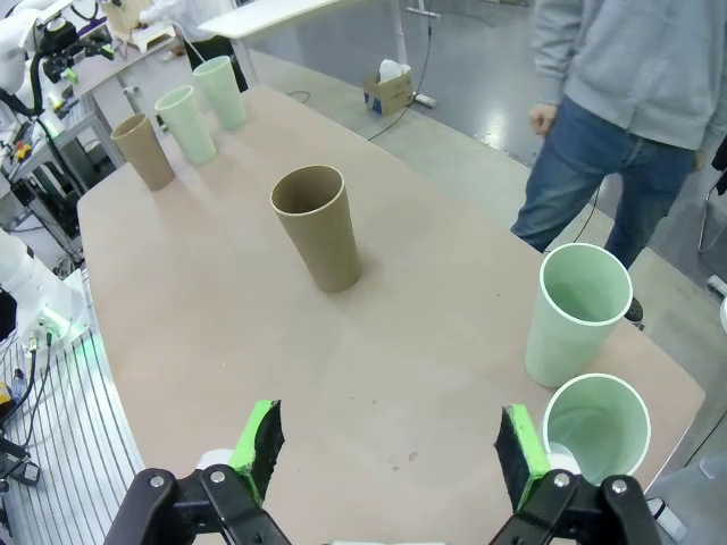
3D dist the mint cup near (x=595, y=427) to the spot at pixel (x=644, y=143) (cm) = 68
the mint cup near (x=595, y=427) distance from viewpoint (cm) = 30
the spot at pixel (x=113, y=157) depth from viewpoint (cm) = 199
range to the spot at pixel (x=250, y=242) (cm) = 65
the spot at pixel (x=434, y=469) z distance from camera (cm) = 40
